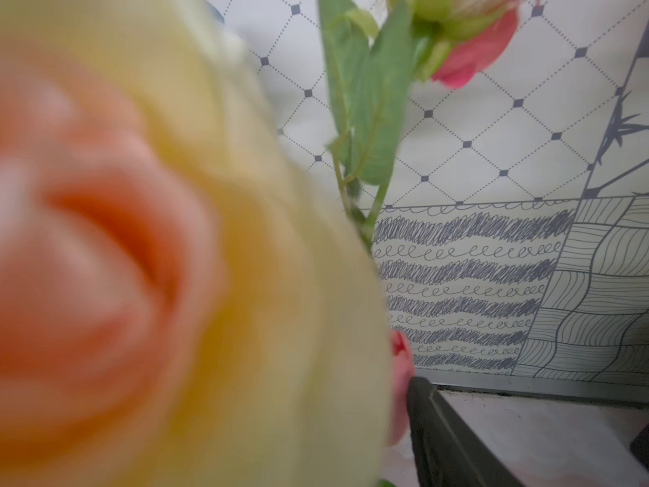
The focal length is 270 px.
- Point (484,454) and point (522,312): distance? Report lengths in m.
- 0.344 m
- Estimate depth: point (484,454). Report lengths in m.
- 0.065 m
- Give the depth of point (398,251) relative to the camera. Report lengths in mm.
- 320 mm
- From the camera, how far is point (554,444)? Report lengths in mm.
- 331 mm
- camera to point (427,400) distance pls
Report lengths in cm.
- 8.1 cm
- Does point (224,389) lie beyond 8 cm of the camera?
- yes
